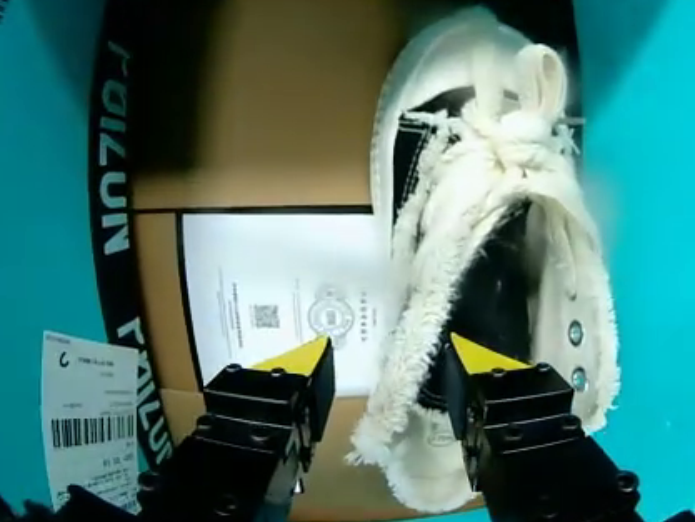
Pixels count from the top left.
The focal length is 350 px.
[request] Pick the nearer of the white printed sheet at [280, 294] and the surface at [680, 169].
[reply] It looks like the surface at [680, 169] is nearer.
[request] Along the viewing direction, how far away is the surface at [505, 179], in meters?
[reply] I'd say 0.102 m.
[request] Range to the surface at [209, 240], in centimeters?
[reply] The camera is 18.6 cm from the surface at [209, 240].
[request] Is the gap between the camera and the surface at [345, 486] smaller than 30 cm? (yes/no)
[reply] yes
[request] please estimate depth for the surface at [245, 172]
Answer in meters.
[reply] It's about 0.178 m away.
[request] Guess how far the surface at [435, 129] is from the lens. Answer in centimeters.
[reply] I'd estimate 12.5 cm.
